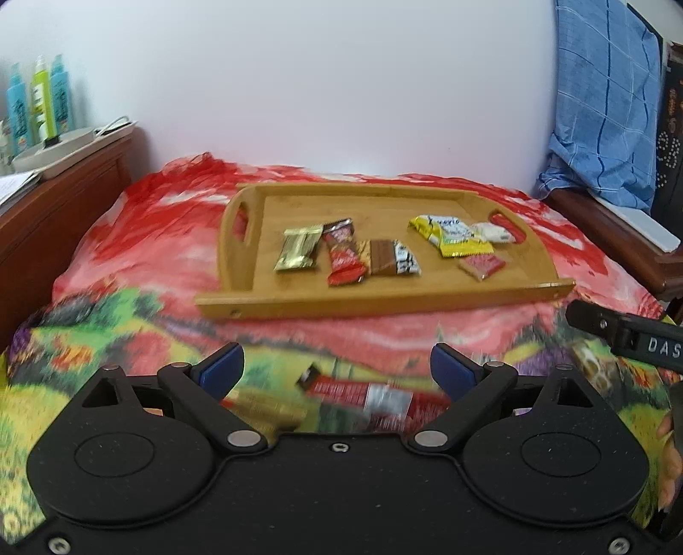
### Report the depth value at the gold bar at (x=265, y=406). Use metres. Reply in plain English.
About 0.174 metres.

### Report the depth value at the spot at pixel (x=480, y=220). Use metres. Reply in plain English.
About 0.426 metres.

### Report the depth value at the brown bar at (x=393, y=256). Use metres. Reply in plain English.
About 0.298 metres.

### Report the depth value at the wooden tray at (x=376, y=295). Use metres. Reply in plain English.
About 0.249 metres.

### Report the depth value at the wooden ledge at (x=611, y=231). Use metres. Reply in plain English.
About 0.463 metres.

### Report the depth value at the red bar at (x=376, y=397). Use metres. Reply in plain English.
About 0.186 metres.

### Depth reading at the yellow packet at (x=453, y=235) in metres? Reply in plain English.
Roughly 0.350 metres from the viewpoint.

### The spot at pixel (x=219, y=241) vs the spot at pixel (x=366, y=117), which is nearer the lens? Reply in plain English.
That would be the spot at pixel (x=219, y=241).

